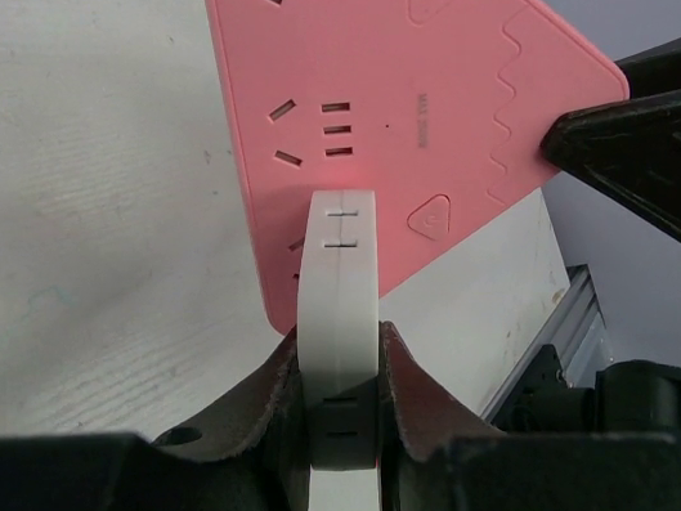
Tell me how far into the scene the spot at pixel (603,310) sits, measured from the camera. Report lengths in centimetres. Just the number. 69.0
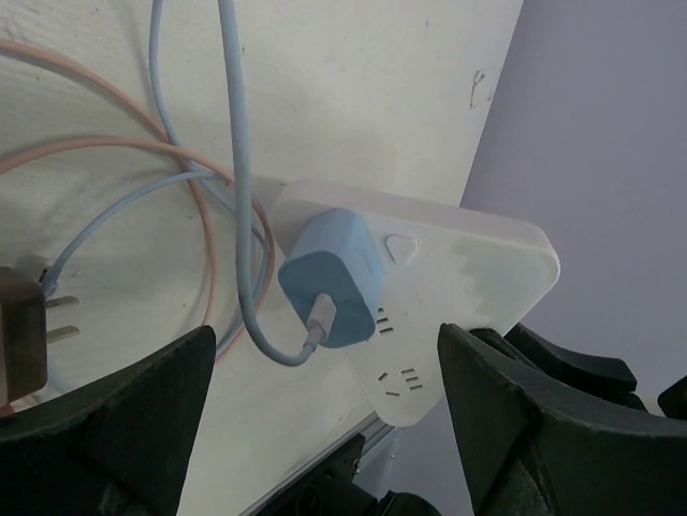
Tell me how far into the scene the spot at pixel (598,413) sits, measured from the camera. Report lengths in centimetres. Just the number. 7.1
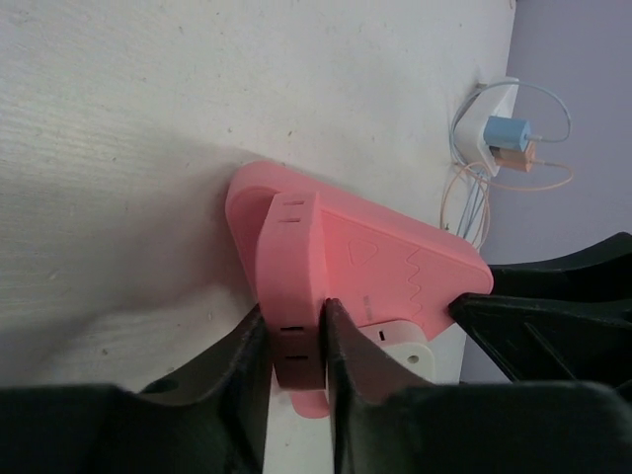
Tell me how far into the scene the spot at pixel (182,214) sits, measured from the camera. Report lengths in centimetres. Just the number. 16.3
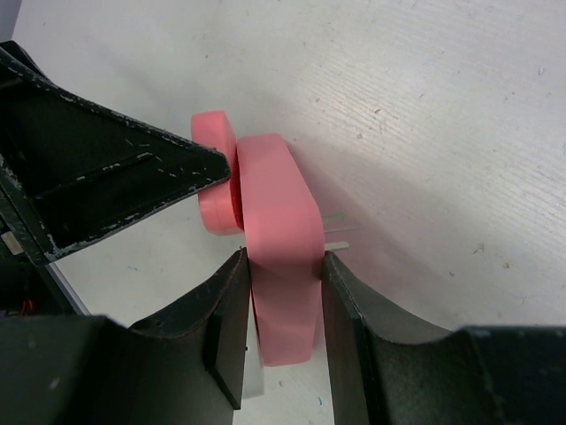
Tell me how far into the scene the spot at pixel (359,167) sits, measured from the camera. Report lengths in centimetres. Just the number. 22.3
